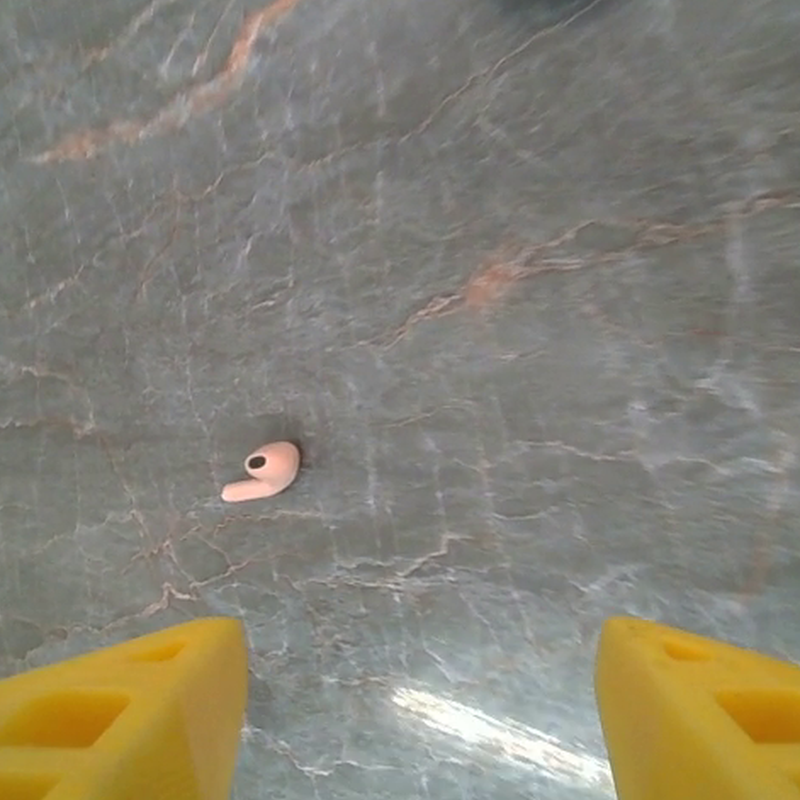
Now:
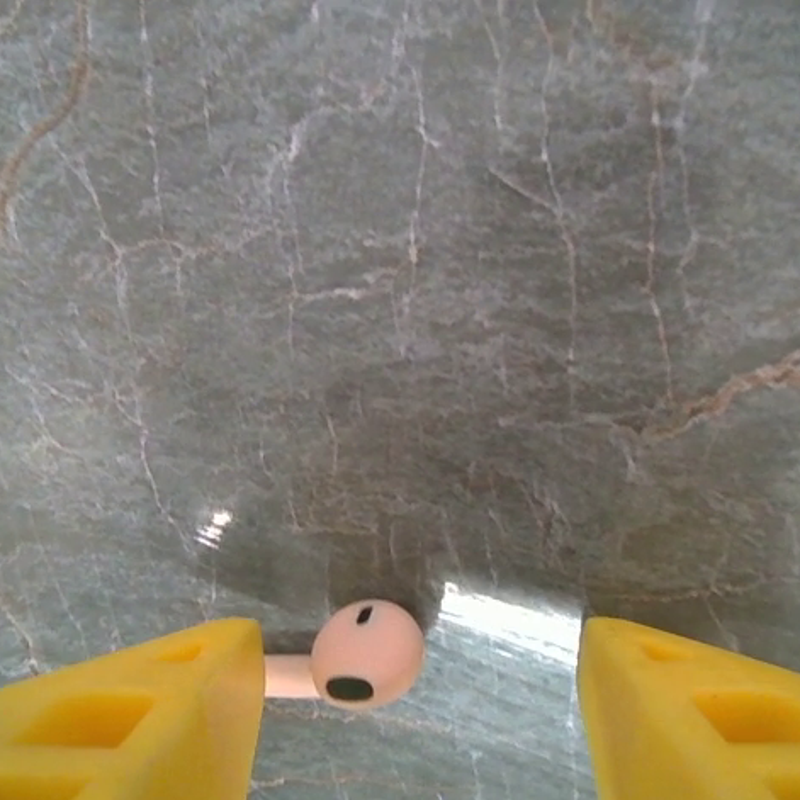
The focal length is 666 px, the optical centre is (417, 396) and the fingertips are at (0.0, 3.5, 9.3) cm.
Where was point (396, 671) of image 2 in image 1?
[288, 475]
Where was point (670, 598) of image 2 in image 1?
[402, 423]
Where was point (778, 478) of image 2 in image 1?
[434, 358]
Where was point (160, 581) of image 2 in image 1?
[193, 453]
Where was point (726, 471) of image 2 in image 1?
[414, 358]
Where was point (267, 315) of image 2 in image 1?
[239, 316]
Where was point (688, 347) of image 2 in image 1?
[392, 306]
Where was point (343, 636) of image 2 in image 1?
[265, 458]
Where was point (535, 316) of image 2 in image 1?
[336, 302]
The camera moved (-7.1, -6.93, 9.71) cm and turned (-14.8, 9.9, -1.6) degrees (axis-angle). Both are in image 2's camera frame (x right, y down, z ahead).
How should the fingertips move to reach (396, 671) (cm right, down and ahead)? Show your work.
In image 1: (288, 475)
Lens distortion: small
With the camera's turn undone = (288, 475) rotated by (14.8, -9.9, 1.6) degrees = (162, 296)
Shift in y = 296 - 671 = -375 px
Pixels from centre = 296 - 396 = -100 px
Depth = (focal length × move down - pixels from centre × move ahead) / shift = (666 × (-6.93) - (-100) × 9.71) / (-375) = (-4615.38 - (-971)) / (-375) = -3644.38 / (-375) = 9.7 cm
Right of the camera = (x - centre x) × depth / focal length = (396 - 417) × 9.7 / 666 = -0.3 cm
Down from the camera = (y - centre y) × depth / focal length = (671 - 396) × 9.7 / 666 = 4.0 cm
From the fingertips = (right, down, depth) - fingertips = (-0.3, 4.0, 9.7) - (0.0, 3.5, 9.3) = (-0.3, 0.5, 0.4) cm
If I closed now, would that point be between the fingertips? yes
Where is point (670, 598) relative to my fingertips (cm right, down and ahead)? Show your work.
In image 1: (402, 423)
Lens distortion: small
With the camera's turn undone = (402, 423) rotated by (14.8, -9.9, 1.6) degrees = (285, 245)
Shift in x = 285 - 670 = -385 px
Pixels from centre = 285 - 417 = -132 px
Depth = (focal length × move right - pixels from centre × move ahead) / shift = (666 × (-7.1) - (-132) × 9.71) / (-385) = (-4728.6 - (-1281.72)) / (-385) = -3446.88 / (-385) = 9.0 cm
Right of the camera = (x - centre x) × depth / focal length = (670 - 417) × 9.0 / 666 = 3.4 cm
Down from the camera = (y - centre y) × depth / focal length = (598 - 396) × 9.0 / 666 = 2.7 cm
From the fingertips = (right, down, depth) - fingertips = (3.4, 2.7, 9.0) - (0.0, 3.5, 9.3) = (3.4, -0.8, -0.3) cm
If I closed now, would that point be between the fingertips? maybe
